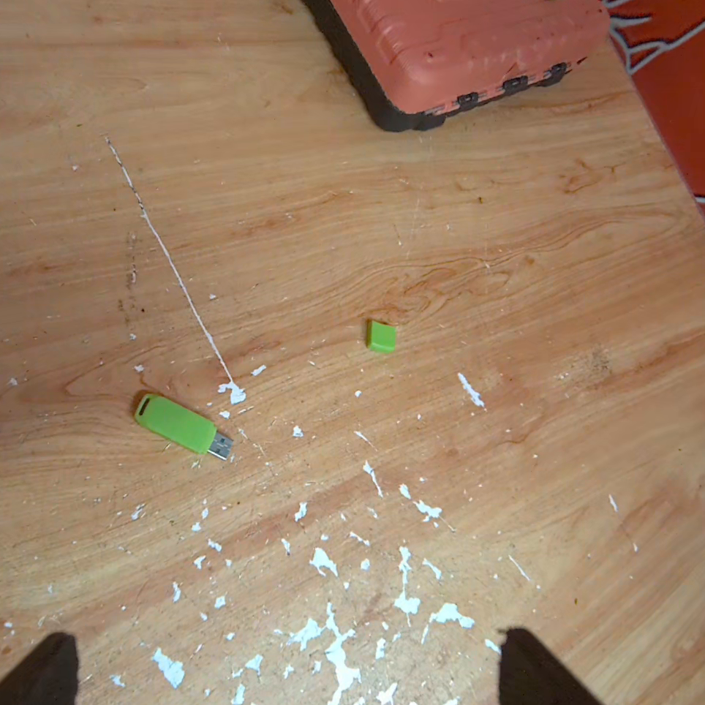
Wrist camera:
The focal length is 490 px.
left or right of the gripper, the green usb drive at (166, 417)?
left
By how much should the gripper move forward to bring its tips level with the green usb drive at (166, 417), in millimeters?
171 mm
